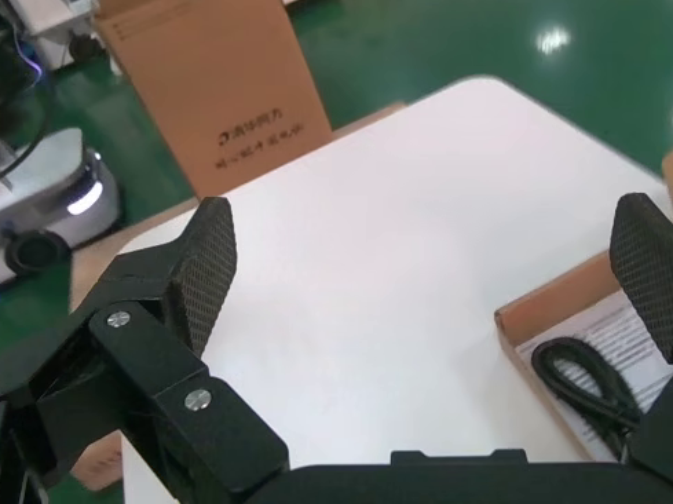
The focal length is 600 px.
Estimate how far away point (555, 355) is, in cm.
49.0
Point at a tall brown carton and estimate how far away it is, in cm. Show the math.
Pixel: (218, 64)
Edges: (142, 102), (292, 29)
Size in the image = sqrt((292 - 142)**2 + (102 - 29)**2) = 167 px
True size ~ 42.1 cm
Depth = focal length * true size / size in the image = 600 * 42.1 / 167 = 151.3 cm
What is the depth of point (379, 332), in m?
0.582
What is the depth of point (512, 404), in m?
0.483
